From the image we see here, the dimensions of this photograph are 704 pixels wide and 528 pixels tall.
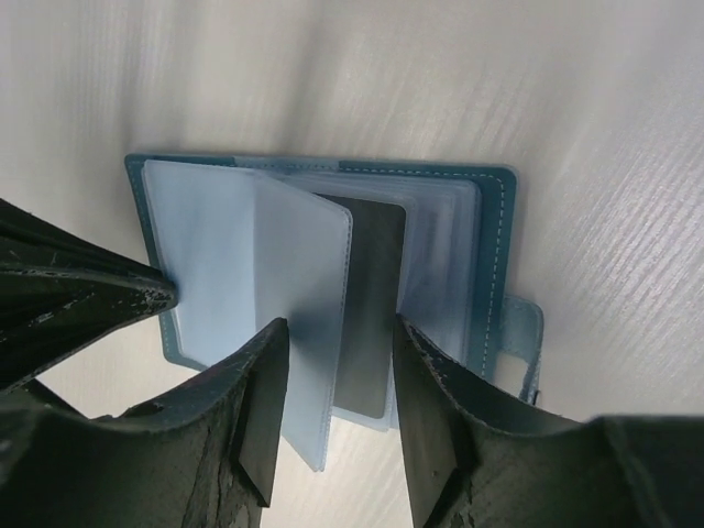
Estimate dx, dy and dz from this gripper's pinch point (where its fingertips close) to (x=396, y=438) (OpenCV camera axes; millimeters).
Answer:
(22, 51, 30)

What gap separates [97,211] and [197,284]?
7.7 centimetres

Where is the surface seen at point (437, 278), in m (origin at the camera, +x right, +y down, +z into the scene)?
(0.027, 0.004, 0.137)

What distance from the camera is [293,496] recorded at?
0.218 m

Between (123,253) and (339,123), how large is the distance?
0.437 ft

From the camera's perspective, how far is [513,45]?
0.392 feet

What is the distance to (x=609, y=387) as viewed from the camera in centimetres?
13.7

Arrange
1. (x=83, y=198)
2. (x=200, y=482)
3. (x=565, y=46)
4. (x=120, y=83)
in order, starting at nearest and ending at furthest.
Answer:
(x=200, y=482), (x=565, y=46), (x=120, y=83), (x=83, y=198)

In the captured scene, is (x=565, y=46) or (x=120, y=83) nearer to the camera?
(x=565, y=46)

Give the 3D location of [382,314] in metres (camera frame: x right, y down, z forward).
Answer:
(0.010, 0.016, 0.145)

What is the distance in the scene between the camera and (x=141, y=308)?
183 mm

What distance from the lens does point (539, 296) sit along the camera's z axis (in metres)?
0.137

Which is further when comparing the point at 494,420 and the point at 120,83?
the point at 120,83

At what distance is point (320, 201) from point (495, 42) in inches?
2.65

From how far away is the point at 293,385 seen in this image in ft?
0.508

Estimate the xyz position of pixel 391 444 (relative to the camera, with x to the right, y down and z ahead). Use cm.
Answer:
(1.7, 7.5, 18.1)

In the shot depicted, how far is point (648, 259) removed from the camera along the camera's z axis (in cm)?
12.2

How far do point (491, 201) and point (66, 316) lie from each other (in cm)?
16.1

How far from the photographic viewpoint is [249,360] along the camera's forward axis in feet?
0.333

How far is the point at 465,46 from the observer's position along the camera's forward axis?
0.124 meters

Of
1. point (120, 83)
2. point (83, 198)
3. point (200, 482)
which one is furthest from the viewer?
point (83, 198)

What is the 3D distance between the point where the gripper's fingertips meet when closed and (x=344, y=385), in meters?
0.027

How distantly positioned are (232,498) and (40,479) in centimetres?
4.6

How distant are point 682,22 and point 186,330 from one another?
7.95 inches

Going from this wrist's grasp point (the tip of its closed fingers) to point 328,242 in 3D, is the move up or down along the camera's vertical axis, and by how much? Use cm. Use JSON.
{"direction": "up", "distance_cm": 2.8}

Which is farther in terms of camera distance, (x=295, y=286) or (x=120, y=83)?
(x=120, y=83)

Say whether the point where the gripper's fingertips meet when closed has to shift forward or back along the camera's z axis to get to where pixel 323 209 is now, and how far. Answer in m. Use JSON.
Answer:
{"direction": "back", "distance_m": 0.020}
